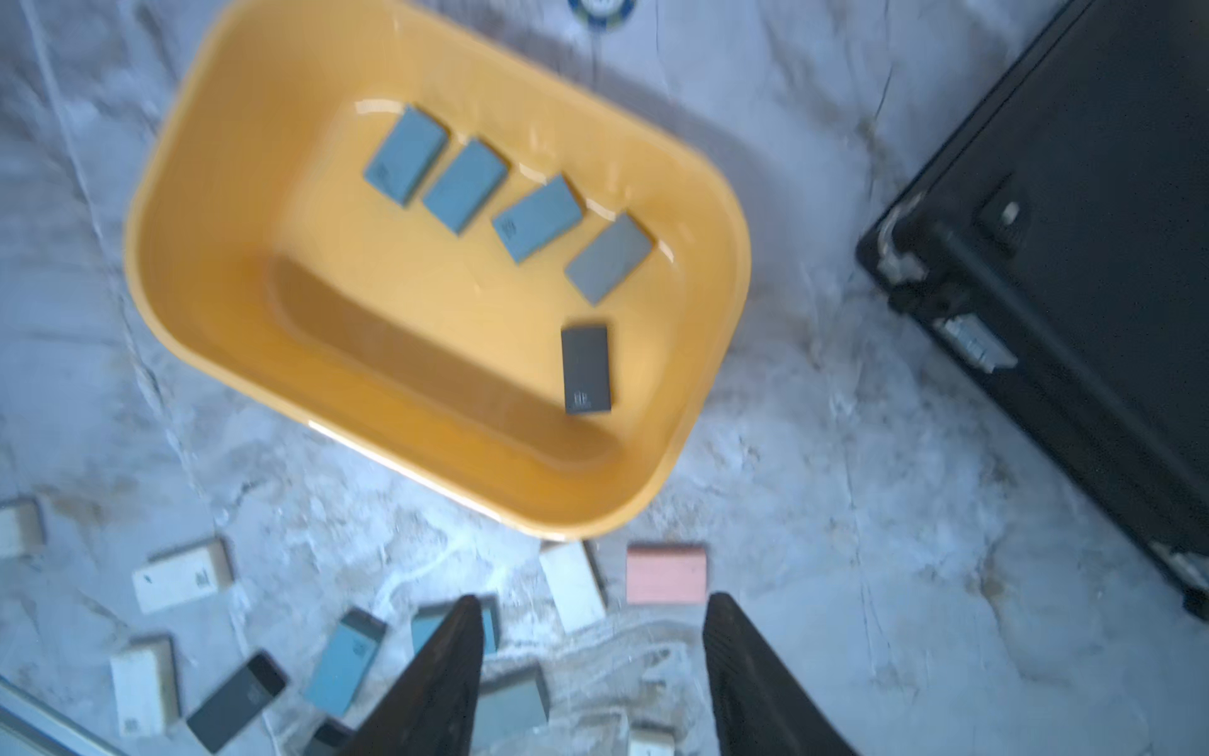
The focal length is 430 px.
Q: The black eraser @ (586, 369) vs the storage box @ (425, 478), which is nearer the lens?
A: The storage box
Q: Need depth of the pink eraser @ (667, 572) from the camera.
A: About 9.2 in
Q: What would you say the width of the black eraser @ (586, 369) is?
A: About 1.0 in
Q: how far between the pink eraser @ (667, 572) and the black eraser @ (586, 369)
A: About 4.5 in
